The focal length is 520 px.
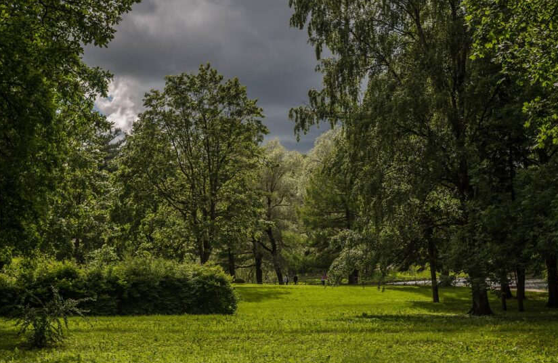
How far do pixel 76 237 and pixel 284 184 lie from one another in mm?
22660

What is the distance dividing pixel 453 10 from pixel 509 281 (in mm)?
11219

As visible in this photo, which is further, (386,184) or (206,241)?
(206,241)

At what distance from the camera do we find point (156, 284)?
22197 mm

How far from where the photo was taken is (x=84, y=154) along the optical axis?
2766 centimetres

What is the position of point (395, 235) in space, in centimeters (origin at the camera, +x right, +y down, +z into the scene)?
(492, 228, 2190)

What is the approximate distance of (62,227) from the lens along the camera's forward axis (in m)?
21.4

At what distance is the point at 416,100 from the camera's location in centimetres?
1975

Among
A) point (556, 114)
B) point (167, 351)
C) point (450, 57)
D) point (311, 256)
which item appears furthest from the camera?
point (311, 256)

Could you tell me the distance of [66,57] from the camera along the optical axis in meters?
12.2

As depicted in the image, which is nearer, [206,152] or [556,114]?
[556,114]

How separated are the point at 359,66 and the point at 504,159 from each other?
28.2 ft

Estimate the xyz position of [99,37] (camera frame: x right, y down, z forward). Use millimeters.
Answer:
(-4019, -3234, 12077)

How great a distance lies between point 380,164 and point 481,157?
5150mm

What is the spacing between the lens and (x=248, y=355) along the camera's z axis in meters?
12.5

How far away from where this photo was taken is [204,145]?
3862cm

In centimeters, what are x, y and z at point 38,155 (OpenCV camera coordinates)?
(-582, -63, 1302)

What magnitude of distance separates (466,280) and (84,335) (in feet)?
46.5

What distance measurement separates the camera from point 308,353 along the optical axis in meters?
12.7

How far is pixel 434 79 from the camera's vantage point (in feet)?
66.2

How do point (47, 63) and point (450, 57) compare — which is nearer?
point (47, 63)

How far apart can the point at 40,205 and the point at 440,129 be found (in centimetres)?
1530

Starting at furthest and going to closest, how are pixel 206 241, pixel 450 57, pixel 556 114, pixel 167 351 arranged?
pixel 206 241, pixel 450 57, pixel 167 351, pixel 556 114
